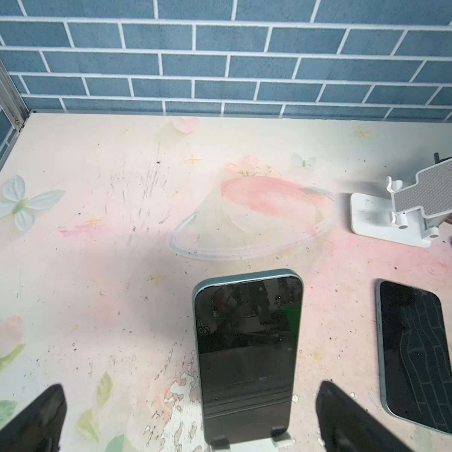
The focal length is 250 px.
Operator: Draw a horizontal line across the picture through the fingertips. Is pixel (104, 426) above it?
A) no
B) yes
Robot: A) no
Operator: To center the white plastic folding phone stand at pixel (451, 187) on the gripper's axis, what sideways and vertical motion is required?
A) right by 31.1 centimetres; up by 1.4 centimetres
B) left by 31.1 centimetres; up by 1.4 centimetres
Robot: A) right by 31.1 centimetres; up by 1.4 centimetres
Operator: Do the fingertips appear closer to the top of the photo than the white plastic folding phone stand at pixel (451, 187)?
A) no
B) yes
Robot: A) no
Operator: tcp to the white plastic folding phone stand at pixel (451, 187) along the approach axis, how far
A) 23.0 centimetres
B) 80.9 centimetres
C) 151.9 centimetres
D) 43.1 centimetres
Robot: A) 23.0 centimetres
